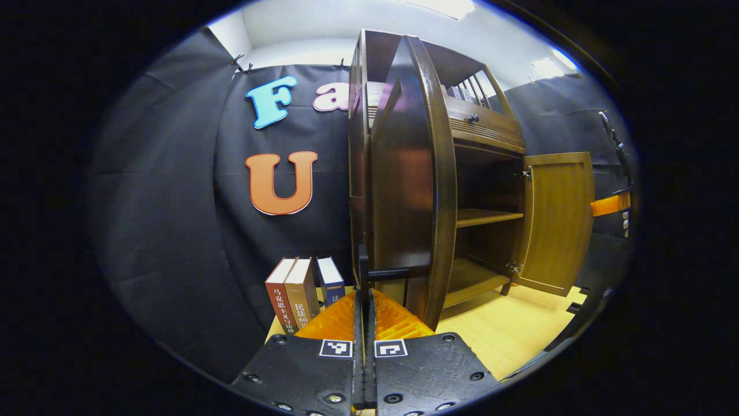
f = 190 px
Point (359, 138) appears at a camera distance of 0.37m.
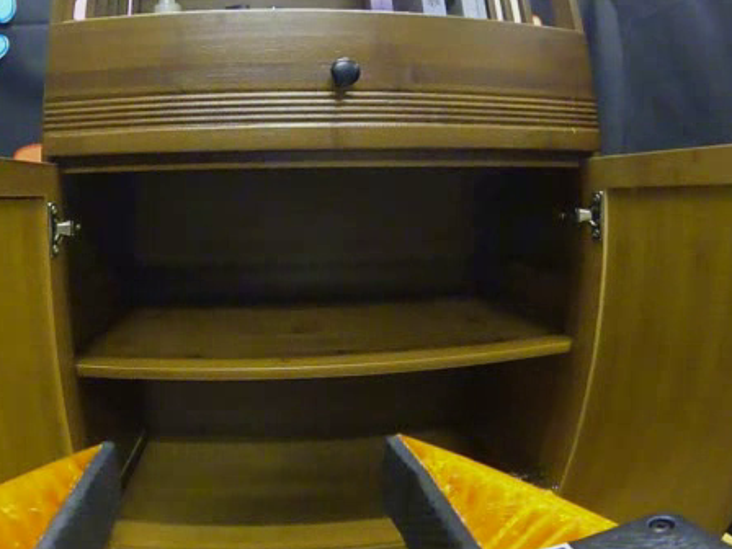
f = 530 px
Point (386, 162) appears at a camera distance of 0.45m.
